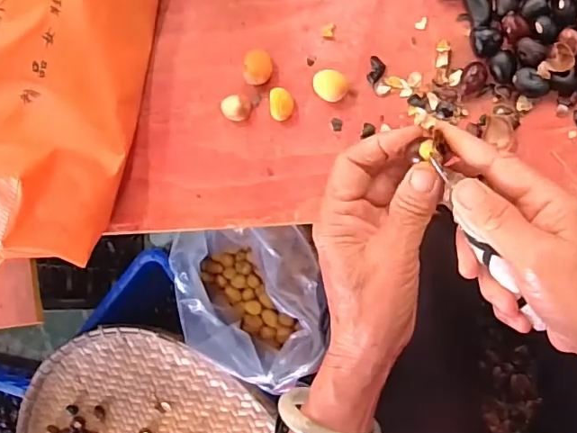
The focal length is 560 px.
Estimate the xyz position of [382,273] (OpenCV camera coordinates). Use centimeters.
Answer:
(4.9, 3.0, 28.8)

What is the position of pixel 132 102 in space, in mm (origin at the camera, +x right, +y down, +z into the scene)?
(-139, -94, 460)

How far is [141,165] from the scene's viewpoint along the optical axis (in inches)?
18.43

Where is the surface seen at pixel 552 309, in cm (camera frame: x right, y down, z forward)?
(12.5, 4.7, 24.4)

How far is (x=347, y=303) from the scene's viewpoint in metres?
0.297

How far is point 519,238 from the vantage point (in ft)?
0.806

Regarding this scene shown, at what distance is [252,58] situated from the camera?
42.0 centimetres

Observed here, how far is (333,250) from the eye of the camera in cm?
30.3

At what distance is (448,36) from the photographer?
1.247ft

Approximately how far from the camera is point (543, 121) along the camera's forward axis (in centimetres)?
34.8

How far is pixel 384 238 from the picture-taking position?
294 mm

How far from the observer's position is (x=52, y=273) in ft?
2.423
